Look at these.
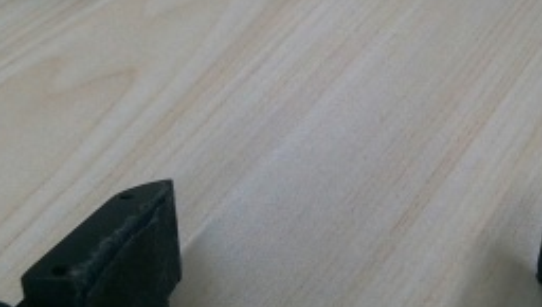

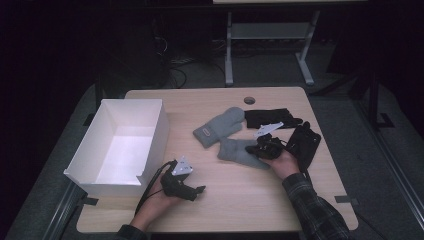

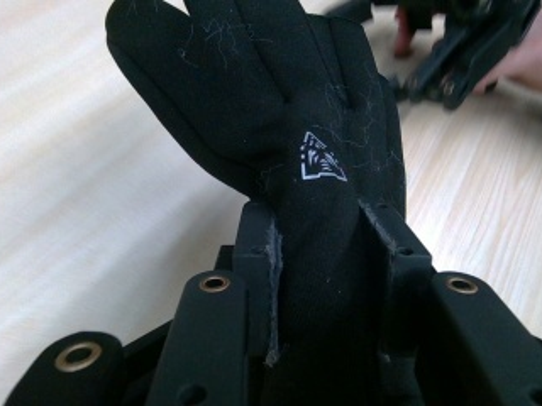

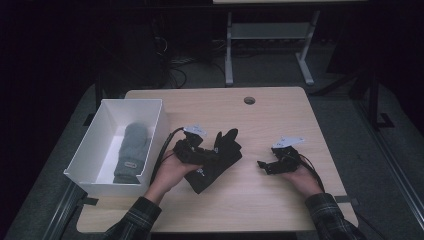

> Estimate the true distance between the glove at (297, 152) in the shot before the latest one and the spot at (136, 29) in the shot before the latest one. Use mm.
64 mm
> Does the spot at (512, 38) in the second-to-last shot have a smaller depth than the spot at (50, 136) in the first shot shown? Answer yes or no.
no
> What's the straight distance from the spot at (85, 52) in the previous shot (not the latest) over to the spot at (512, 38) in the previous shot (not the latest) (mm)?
268 mm
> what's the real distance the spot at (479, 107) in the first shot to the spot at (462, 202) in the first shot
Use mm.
30 mm
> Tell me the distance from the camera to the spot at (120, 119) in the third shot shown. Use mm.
221 mm
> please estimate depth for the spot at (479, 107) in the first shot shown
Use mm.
123 mm
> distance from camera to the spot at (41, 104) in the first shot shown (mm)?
136 mm
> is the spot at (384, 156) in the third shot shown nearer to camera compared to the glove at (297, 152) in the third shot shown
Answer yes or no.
no
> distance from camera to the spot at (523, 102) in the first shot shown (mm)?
122 mm
